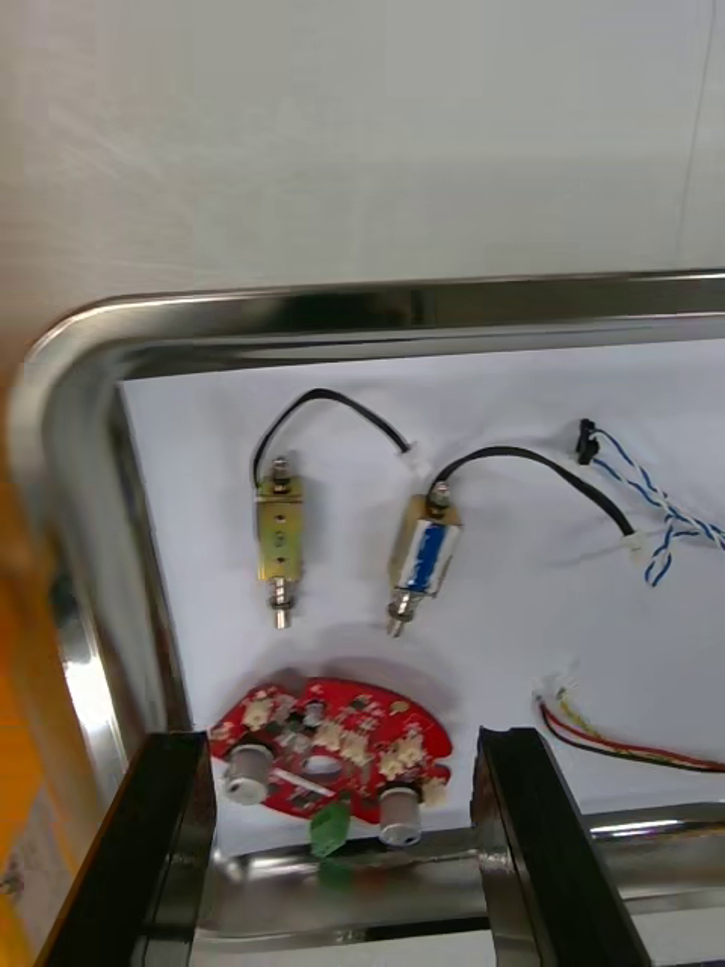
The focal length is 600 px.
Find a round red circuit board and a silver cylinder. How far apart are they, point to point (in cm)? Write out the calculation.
Round red circuit board: at (328, 741), depth ≈ 21.0 cm
Silver cylinder: at (399, 813), depth ≈ 22.4 cm
Difference in the image plane ≈ 4.3 cm
Depth difference = 22.4 − 21.0 = 1.4 cm
Distance = √(difference in the image plane² + depth difference²) = √(4.3² + 1.4²) = 4.5 cm
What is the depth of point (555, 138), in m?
0.160
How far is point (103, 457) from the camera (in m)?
0.173
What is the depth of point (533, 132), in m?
0.159
